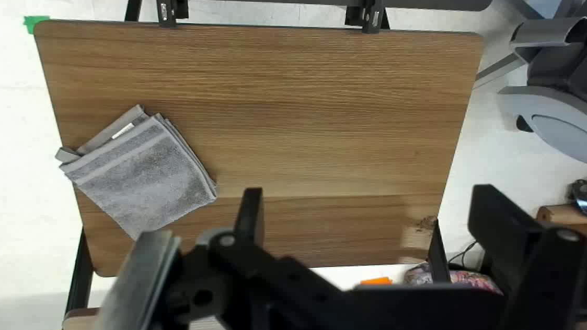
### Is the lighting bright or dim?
Bright

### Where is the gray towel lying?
on the wooden table

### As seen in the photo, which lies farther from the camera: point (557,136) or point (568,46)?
point (557,136)

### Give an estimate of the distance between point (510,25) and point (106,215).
49 inches

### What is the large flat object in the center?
a wooden tabletop

